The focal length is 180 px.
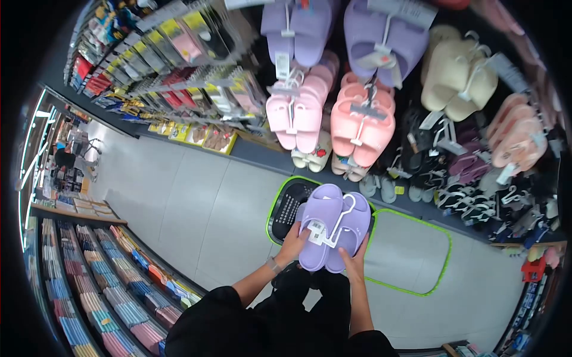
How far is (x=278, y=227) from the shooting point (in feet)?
3.301

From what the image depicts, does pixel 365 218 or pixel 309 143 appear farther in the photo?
pixel 309 143

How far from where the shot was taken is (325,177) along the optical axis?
3.676 feet

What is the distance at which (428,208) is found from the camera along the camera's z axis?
3.568 ft

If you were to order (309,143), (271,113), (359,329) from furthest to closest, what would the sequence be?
1. (309,143)
2. (271,113)
3. (359,329)

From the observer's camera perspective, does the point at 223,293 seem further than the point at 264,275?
No

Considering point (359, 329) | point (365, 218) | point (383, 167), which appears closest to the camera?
point (359, 329)

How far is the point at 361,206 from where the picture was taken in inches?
20.49

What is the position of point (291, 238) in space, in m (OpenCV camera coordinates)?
(-0.009, 0.135, 0.501)

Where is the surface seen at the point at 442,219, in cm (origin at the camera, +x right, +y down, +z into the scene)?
(114.5, 22.7, 105.6)

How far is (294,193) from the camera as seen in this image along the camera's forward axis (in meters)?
1.110

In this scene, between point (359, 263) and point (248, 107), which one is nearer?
point (359, 263)

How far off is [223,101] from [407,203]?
1299mm

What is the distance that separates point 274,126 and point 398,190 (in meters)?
0.951

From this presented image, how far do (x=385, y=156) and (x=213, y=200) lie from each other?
136.9cm

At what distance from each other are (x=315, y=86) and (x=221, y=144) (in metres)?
1.093

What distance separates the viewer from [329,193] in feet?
1.747

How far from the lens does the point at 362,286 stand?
432mm

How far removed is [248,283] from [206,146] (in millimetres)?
1330

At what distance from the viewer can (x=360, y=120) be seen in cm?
54.8

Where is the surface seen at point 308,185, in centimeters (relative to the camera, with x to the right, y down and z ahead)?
(7.4, -3.1, 102.0)

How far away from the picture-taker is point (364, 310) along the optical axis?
39.1 centimetres

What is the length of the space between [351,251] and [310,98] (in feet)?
1.623
